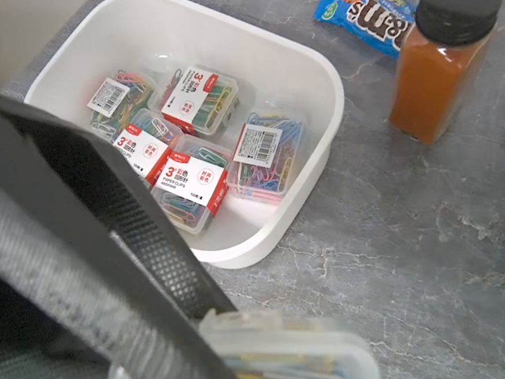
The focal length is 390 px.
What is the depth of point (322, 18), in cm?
36.0
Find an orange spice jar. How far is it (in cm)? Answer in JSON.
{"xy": [442, 53], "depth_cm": 22.8}
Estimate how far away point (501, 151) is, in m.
0.290
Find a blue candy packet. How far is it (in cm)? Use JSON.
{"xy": [361, 7], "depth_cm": 33.6}
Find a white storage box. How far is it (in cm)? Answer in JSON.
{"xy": [149, 31], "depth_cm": 35.7}
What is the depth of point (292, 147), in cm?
30.1
